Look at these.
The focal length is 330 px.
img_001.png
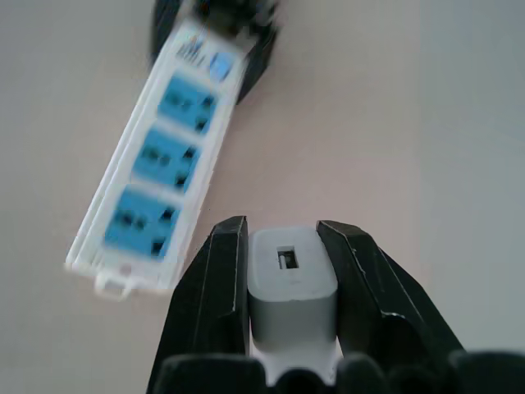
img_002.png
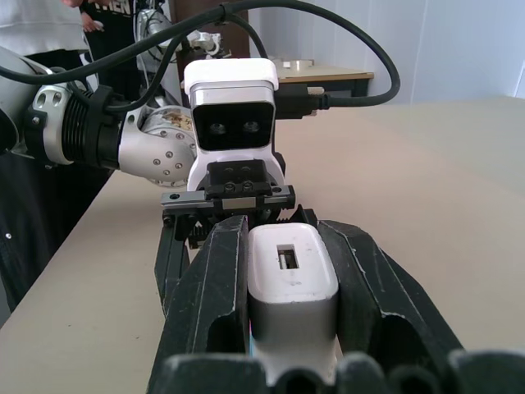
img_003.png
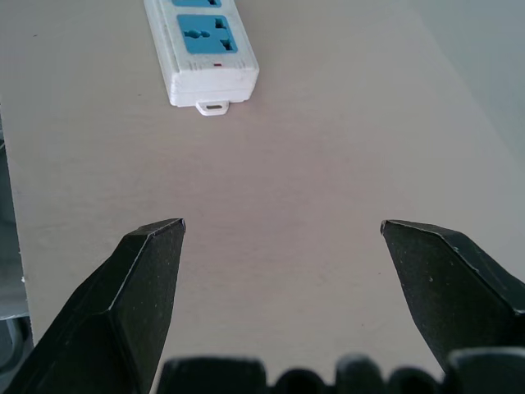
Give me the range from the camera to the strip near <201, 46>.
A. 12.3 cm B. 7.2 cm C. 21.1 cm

C.

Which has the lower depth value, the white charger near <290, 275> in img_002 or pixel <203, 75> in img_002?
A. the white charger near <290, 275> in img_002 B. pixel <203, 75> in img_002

A.

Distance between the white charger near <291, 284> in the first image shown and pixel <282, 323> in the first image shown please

0.9 cm

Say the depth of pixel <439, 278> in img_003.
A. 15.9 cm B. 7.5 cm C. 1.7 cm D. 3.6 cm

B.

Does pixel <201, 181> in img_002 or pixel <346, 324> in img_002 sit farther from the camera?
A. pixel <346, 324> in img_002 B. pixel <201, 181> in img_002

B.

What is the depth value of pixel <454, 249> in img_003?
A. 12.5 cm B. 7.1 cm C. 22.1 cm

B.

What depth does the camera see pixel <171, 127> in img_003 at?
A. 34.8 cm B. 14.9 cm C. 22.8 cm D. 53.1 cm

C.

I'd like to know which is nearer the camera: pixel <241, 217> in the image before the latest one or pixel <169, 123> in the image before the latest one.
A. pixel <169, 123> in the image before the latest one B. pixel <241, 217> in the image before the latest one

B.

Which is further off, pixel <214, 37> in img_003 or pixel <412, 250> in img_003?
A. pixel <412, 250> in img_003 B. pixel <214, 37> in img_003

B.

